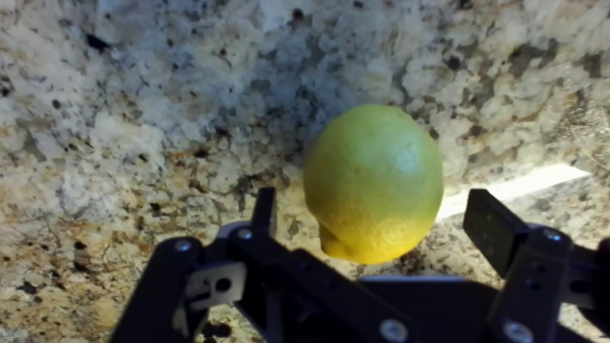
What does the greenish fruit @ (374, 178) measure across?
5.8 cm.
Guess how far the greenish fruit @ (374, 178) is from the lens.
13.0 cm.
